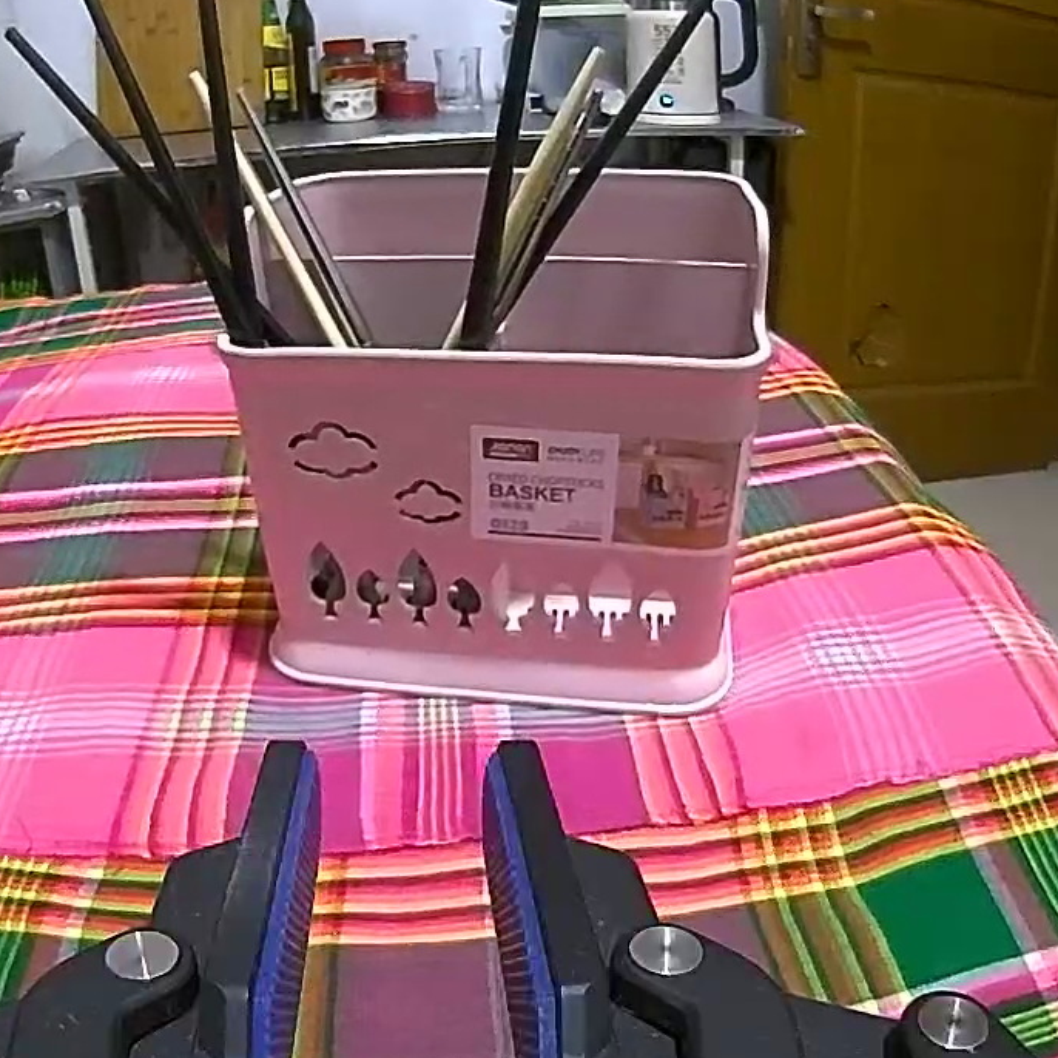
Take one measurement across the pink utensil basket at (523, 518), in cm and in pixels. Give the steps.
Actual size ≈ 13.5 cm
Edge pixels: (242, 429), (750, 443)
Size in pixels = √((750 - 242)² + (443 - 429)²) = 508 px
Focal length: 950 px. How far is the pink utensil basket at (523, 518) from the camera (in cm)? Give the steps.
Distance from the camera = focal length × actual size / size in pixels = 950 × 13.5 / 508 = 25.2 cm
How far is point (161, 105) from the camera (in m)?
1.547
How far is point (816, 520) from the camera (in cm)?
33.7
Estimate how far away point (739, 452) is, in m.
0.228
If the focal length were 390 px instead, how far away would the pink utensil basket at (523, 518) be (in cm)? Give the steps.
Distance from the camera = focal length × actual size / size in pixels = 390 × 13.5 / 508 = 10.4 cm
